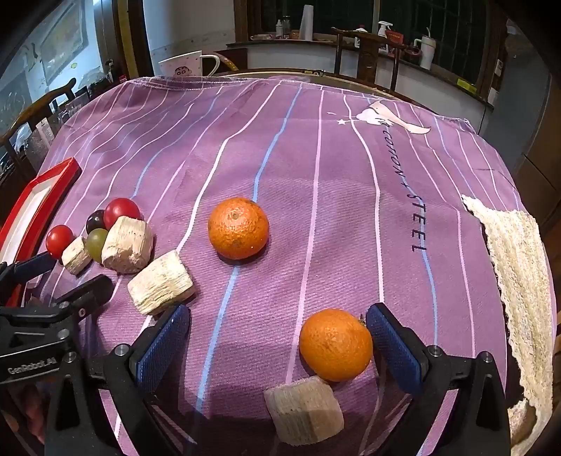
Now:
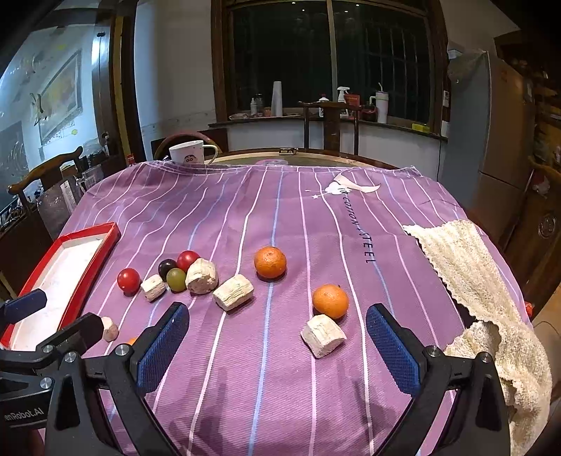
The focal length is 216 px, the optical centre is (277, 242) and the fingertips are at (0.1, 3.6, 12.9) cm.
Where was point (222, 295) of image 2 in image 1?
[136, 294]
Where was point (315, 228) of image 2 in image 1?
[336, 171]
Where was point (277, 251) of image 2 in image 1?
[251, 210]
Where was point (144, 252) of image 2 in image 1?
[90, 196]
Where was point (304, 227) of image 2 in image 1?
[316, 167]
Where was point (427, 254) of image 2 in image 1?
[493, 255]
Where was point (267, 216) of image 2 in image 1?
[261, 142]
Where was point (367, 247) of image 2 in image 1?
[417, 221]
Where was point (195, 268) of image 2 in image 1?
[111, 238]
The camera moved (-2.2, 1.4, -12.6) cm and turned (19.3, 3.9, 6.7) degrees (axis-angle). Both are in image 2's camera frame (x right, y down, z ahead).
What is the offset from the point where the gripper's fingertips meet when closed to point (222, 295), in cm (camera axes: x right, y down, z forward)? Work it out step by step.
In image 1: (136, 294)
Lens distortion: too large to triangulate
Estimated depth ≈ 20.0 cm
Right of the camera ≈ -5.3 cm
Down from the camera ≈ 5.2 cm
Offset = (right, down, depth) - fingertips = (-5.3, 5.2, 20.0) - (0.1, 3.6, 12.9) = (-5.4, 1.6, 7.1) cm
Between the fingers? no
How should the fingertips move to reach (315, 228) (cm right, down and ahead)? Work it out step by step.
In image 1: (336, 171)
Lens distortion: too large to triangulate
Estimated depth ≈ 30.1 cm
Right of the camera = (x - centre x) · depth / focal length = (315 - 277) · 30.1 / 216 = 5.3 cm
Down from the camera = (y - centre y) · depth / focal length = (228 - 242) · 30.1 / 216 = -2.0 cm
Offset = (right, down, depth) - fingertips = (5.3, -2.0, 30.1) - (0.1, 3.6, 12.9) = (5.2, -5.6, 17.2) cm
Between the fingers? no
